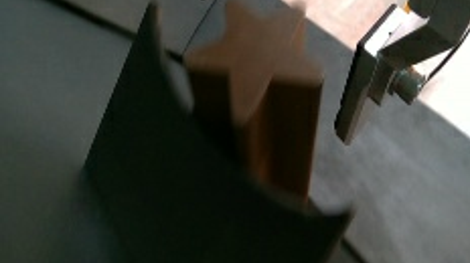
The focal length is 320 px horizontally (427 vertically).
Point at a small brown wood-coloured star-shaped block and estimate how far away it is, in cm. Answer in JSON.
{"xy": [256, 90], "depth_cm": 12.0}
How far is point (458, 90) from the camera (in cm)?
47.6
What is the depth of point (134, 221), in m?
0.143
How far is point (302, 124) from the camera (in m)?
0.129
